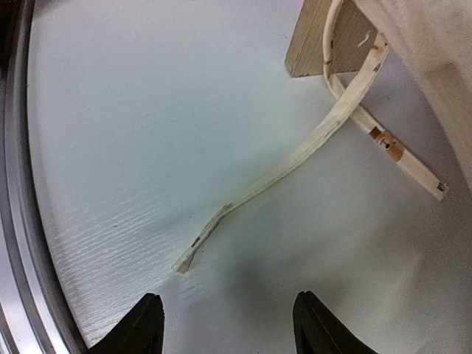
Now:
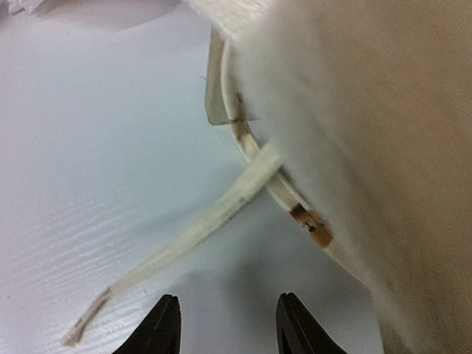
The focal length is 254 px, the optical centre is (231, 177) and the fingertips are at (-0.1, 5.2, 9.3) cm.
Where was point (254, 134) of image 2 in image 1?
[338, 78]
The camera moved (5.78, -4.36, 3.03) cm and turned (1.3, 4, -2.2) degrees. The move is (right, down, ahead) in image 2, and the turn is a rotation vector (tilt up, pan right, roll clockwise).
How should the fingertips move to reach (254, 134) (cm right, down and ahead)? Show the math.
In image 1: (338, 78)
Lens distortion: too large to triangulate
Depth ≈ 14.4 cm
Right of the camera = (x - centre x) * depth / focal length = (254 - 231) * 14.4 / 254 = 1.3 cm
Down from the camera = (y - centre y) * depth / focal length = (134 - 177) * 14.4 / 254 = -2.4 cm
Offset = (right, down, depth) - fingertips = (1.3, -2.4, 14.4) - (-0.1, 5.2, 9.3) = (1.4, -7.6, 5.1) cm
Between the fingers? no
